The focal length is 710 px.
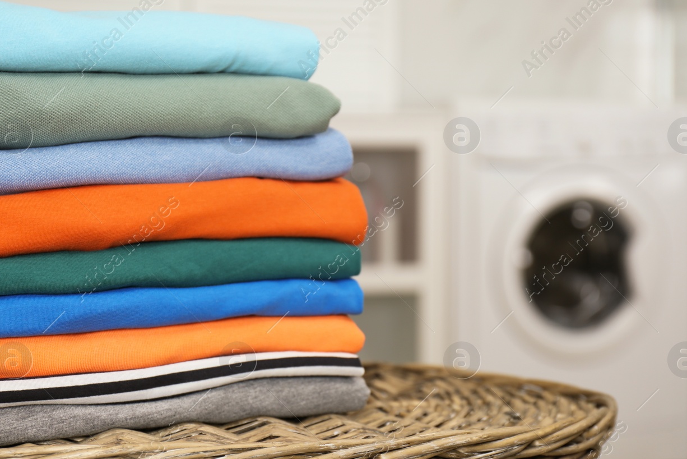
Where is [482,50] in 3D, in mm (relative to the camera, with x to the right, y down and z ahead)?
(481, -615, 2460)

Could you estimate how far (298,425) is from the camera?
0.56m

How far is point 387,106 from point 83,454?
1.91 m

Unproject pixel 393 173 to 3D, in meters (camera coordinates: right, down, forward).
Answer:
(0.14, -0.16, 2.04)

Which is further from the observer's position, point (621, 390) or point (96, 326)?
point (621, 390)

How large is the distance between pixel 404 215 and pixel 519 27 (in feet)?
3.00

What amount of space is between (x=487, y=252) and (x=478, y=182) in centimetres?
19

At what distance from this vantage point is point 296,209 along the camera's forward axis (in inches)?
23.9

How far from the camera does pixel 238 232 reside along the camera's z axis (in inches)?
23.1

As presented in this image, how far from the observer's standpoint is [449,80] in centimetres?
244

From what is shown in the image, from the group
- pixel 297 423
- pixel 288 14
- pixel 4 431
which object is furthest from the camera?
pixel 288 14

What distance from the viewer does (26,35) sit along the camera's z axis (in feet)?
1.73

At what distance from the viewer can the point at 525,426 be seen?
18.3 inches

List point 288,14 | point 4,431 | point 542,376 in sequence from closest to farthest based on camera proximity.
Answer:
1. point 4,431
2. point 542,376
3. point 288,14

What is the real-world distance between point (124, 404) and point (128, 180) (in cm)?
17

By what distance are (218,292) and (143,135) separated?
0.14m

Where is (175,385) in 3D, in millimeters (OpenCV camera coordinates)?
(-128, 119, 540)

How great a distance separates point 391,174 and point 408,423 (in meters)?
1.53

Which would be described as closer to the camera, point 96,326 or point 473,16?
point 96,326

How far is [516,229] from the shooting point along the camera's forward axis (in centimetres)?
182

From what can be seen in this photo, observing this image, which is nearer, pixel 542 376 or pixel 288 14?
pixel 542 376

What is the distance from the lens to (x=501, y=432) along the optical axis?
1.47 feet

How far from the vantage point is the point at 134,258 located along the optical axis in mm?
547
